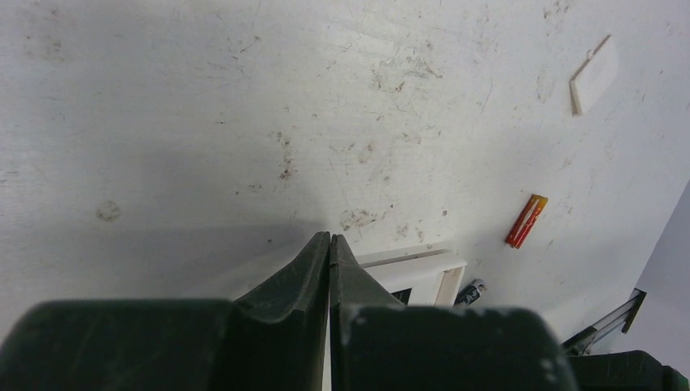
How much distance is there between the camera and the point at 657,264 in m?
0.625

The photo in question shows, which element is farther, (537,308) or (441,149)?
(537,308)

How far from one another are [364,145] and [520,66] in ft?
0.369

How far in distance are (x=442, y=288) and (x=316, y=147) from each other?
0.134 metres

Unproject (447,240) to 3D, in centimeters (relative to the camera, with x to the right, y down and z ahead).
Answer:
(6.6, 2.6, 22.1)

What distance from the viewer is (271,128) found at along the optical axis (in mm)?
129

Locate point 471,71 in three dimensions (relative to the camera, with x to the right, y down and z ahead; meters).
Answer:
(0.065, -0.065, 0.177)

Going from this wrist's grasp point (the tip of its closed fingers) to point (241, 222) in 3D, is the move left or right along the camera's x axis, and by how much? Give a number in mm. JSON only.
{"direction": "left", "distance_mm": 34}

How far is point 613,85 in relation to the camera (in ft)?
0.893

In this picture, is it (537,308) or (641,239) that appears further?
(641,239)

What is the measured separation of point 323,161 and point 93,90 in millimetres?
80

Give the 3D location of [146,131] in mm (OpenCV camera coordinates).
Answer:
(-60, -21, 107)

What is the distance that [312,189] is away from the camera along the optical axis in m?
0.149

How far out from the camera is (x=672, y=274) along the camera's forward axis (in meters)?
0.609

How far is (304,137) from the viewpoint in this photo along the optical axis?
138 millimetres

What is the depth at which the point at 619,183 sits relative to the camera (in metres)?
0.364

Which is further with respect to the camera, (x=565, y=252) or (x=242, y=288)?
(x=565, y=252)

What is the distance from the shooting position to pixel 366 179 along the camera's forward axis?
0.538 feet

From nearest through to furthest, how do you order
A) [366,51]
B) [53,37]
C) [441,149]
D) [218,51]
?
[53,37]
[218,51]
[366,51]
[441,149]

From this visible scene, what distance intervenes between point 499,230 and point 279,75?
7.88 inches

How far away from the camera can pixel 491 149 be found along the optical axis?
0.211 metres

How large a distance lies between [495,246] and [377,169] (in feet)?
0.469

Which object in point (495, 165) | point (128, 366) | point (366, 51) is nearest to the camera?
point (128, 366)

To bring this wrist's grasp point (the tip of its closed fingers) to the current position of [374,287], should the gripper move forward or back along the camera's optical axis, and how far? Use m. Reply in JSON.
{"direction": "back", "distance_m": 0.061}

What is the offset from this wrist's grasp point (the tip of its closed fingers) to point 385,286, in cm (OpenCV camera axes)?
(2.6, 2.5, 2.3)

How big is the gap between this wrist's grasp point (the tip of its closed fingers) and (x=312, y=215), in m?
0.014

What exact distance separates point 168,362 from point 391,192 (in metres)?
0.153
